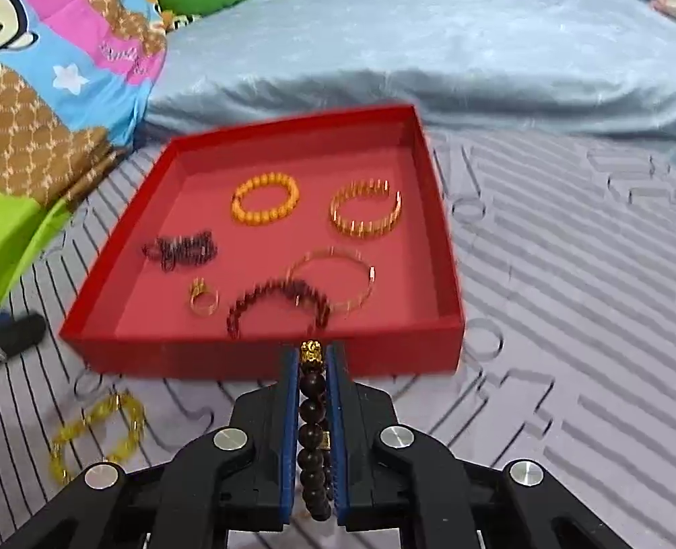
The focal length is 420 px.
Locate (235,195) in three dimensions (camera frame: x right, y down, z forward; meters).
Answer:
(-0.091, -0.070, 0.360)

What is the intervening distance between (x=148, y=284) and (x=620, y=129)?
0.545 m

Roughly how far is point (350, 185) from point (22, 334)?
0.277m

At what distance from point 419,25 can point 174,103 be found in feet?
1.278

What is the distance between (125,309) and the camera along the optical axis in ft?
0.958

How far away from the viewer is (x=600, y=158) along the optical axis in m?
0.331

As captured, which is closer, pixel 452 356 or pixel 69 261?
pixel 452 356

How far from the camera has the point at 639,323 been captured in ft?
0.703

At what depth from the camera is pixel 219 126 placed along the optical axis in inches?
20.88

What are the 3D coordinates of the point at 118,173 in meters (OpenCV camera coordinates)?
(-0.269, -0.122, 0.451)

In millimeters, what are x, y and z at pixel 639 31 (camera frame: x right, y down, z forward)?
(574, -439, 525)

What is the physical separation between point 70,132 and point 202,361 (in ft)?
1.501

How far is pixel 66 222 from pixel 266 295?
0.326 meters

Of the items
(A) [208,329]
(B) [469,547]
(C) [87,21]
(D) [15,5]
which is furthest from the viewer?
(C) [87,21]

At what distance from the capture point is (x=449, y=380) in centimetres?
22.0

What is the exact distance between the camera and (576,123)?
42.3 centimetres

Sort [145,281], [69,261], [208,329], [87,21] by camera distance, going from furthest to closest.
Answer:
[87,21] → [69,261] → [145,281] → [208,329]

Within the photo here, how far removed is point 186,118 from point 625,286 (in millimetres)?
551

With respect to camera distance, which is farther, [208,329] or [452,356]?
[208,329]

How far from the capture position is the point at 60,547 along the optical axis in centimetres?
4.4

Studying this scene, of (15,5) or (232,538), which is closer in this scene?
(232,538)

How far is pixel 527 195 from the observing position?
0.311 m

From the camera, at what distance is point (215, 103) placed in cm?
50.6
